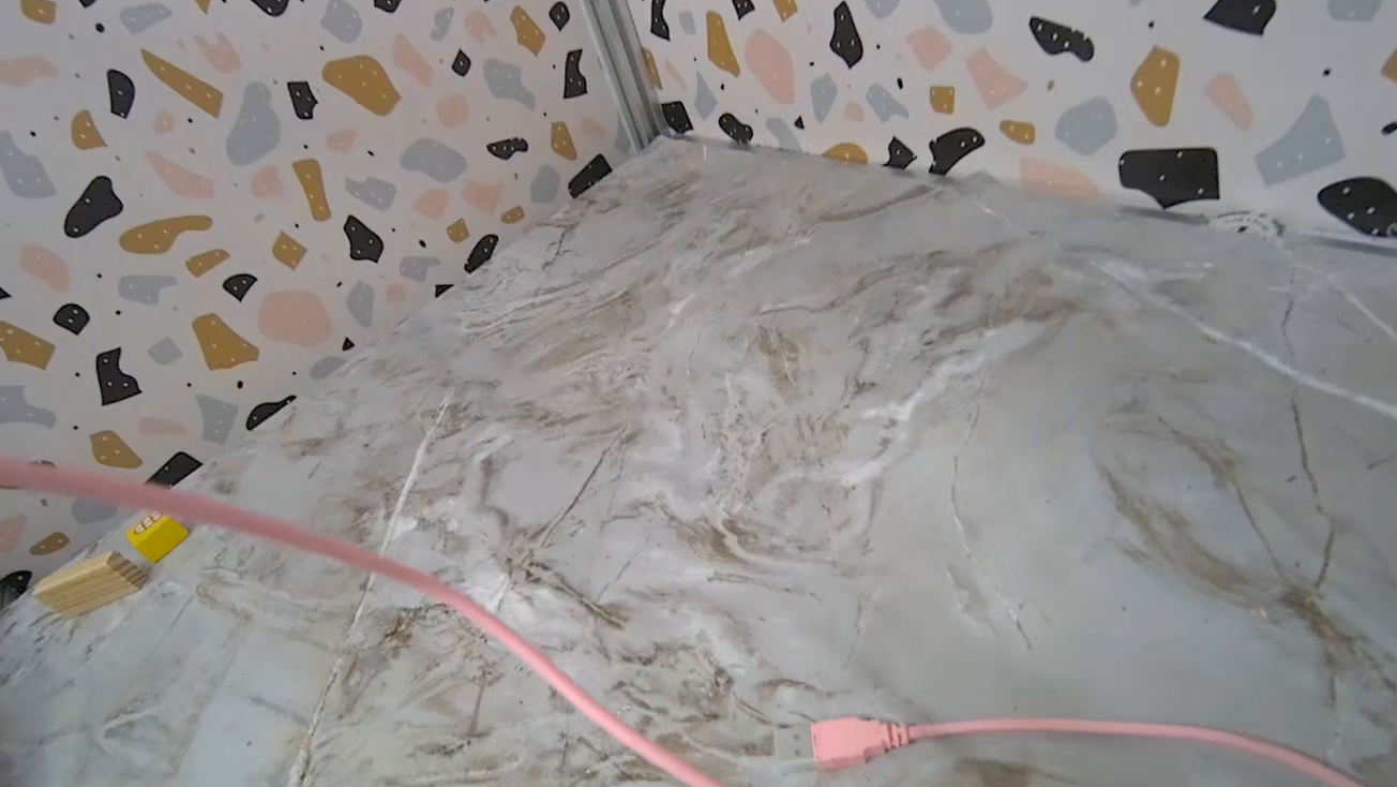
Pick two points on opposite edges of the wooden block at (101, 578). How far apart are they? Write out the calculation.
Real span ≈ 6.7 cm
Edge pixels: (43, 602), (136, 564)
Span in the image = √((136 − 43)² + (602 − 564)²) = 100 px
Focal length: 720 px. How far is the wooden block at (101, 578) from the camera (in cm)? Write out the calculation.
Distance = focal length × real span / span in the image = 720 × 6.7 / 100 = 48.2 cm
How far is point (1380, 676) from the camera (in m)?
0.23
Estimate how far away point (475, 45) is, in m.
0.69
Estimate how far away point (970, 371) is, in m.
0.38
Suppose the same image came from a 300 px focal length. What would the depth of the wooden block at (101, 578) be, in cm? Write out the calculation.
Distance = focal length × real span / span in the image = 300 × 6.7 / 100 = 20.1 cm
